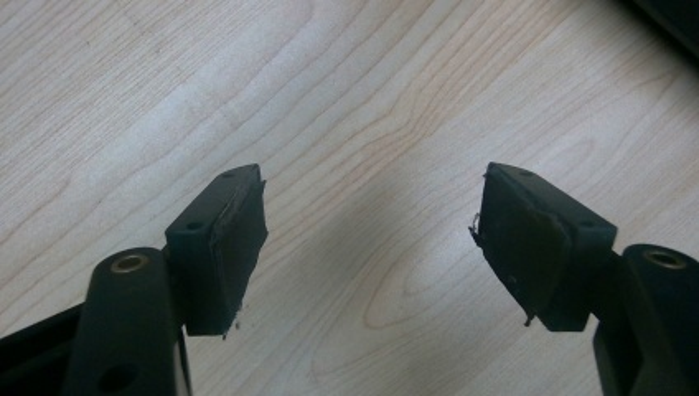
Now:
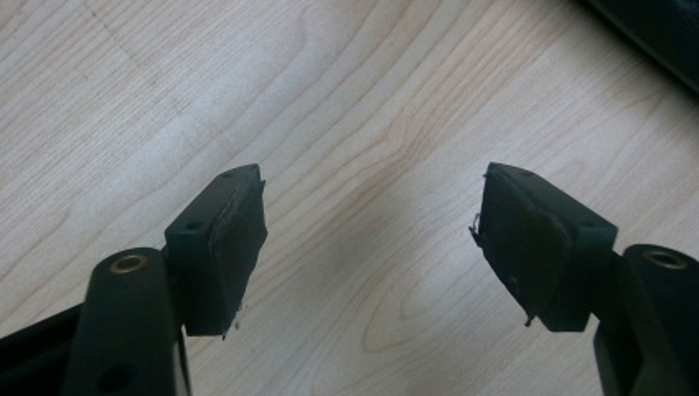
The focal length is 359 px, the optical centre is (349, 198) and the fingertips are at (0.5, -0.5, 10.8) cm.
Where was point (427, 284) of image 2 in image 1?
[432, 261]
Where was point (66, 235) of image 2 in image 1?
[66, 203]
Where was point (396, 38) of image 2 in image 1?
[405, 11]
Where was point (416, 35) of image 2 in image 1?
[425, 8]
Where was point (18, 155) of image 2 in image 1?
[18, 121]
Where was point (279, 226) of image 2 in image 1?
[281, 200]
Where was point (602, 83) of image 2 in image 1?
[615, 60]
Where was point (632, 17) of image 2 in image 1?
out of view
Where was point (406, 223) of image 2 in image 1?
[412, 198]
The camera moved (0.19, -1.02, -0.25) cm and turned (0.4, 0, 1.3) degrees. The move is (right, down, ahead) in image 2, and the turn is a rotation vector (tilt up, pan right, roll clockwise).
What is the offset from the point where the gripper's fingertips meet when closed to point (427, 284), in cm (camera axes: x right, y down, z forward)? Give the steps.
Match in image 1: (432, 261)
Lens distortion: small
With the camera's turn undone = (432, 261) rotated by (-0.4, 0, -1.3) degrees = (434, 262)
Disparity in y = 262 - 284 = -22 px
Pixels from centre = 262 - 198 = 64 px
Depth = (focal length · move down - pixels from centre · move ahead) / disparity = (359 · (-1.02) - 64 · (-0.25)) / (-22) = (-366.18 - (-16)) / (-22) = -350.18 / (-22) = 15.9 cm
Right of the camera = (x - centre x) · depth / focal length = (427 - 349) · 15.9 / 359 = 3.5 cm
Down from the camera = (y - centre y) · depth / focal length = (284 - 198) · 15.9 / 359 = 3.8 cm
From the fingertips = (right, down, depth) - fingertips = (3.5, 3.8, 15.9) - (0.5, -0.5, 10.8) = (3.0, 4.3, 5.1) cm
Between the fingers? no
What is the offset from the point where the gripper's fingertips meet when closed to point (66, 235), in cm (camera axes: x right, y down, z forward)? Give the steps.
Match in image 1: (66, 203)
Lens distortion: small
With the camera's turn undone = (66, 203) rotated by (-0.4, 0, -1.3) degrees = (66, 212)
Disparity in y = 212 - 235 = -23 px
Pixels from centre = 212 - 198 = 14 px
Depth = (focal length · move down - pixels from centre · move ahead) / disparity = (359 · (-1.02) - 14 · (-0.25)) / (-23) = (-366.18 - (-3.5)) / (-23) = -362.68 / (-23) = 15.8 cm
Right of the camera = (x - centre x) · depth / focal length = (66 - 349) · 15.8 / 359 = -12.5 cm
Down from the camera = (y - centre y) · depth / focal length = (235 - 198) · 15.8 / 359 = 1.6 cm
From the fingertips = (right, down, depth) - fingertips = (-12.5, 1.6, 15.8) - (0.5, -0.5, 10.8) = (-13.0, 2.1, 5.0) cm
Between the fingers? no
